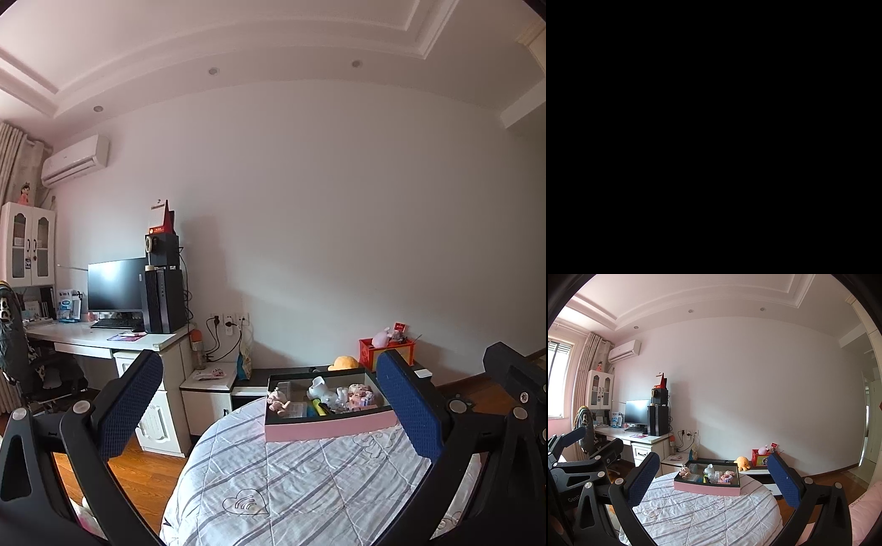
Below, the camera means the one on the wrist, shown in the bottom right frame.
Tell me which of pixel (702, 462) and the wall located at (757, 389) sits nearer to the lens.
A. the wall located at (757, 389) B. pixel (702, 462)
B

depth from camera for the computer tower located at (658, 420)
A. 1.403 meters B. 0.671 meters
A

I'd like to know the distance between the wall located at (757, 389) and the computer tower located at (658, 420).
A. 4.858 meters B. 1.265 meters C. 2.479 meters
B

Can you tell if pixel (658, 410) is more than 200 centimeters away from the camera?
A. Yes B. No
B

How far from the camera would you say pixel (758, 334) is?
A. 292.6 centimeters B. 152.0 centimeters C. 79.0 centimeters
B

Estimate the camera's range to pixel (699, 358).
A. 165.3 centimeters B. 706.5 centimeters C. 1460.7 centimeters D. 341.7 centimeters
A

